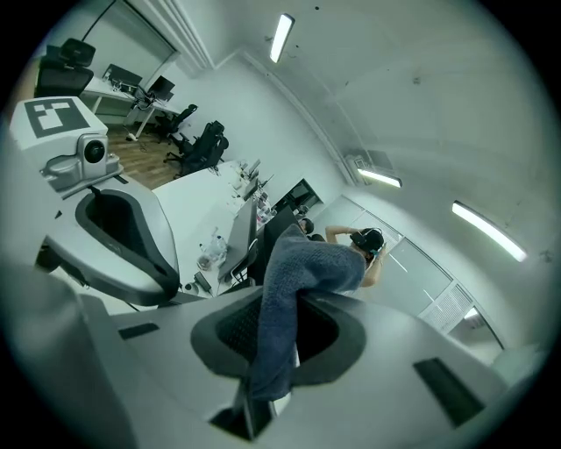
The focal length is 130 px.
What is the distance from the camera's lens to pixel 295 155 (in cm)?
344.0

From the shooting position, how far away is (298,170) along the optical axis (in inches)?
144.45

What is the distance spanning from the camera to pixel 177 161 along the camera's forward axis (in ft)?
7.631

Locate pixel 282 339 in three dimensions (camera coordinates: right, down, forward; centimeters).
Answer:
(0.3, 8.2, 7.3)

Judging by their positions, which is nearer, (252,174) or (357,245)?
(357,245)

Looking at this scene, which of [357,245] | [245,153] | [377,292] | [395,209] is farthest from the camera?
[245,153]

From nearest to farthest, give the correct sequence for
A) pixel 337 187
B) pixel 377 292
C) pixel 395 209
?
pixel 377 292
pixel 395 209
pixel 337 187

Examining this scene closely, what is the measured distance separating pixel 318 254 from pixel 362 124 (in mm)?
3657

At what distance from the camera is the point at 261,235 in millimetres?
950

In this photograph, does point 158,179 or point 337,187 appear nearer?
point 158,179

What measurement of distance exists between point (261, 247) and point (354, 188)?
12.997 feet

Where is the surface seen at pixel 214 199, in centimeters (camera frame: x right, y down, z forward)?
(-58.5, -19.5, 113.4)

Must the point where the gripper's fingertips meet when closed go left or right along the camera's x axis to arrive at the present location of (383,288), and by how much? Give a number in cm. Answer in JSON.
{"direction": "right", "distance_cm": 178.1}

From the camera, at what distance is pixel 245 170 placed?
120.21 inches

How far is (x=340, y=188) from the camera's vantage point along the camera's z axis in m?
4.097

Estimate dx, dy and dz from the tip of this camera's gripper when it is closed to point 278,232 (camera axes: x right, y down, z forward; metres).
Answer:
(0.005, 0.021, 0.706)

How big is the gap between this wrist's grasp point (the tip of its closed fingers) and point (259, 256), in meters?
0.691

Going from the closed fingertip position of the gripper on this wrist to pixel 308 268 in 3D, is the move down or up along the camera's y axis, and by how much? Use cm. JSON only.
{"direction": "up", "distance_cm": 2.2}

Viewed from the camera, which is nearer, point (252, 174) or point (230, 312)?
point (230, 312)

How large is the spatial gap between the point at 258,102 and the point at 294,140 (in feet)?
4.525

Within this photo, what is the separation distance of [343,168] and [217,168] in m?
3.411

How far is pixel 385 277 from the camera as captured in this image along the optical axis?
6.035 ft

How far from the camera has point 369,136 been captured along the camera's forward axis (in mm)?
2453

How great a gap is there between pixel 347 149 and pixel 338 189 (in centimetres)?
130.6

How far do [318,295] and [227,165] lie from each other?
8.722ft

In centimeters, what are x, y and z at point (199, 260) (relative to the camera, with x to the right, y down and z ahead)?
(-39.0, 19.8, 58.5)

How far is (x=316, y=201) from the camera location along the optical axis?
468.4 centimetres
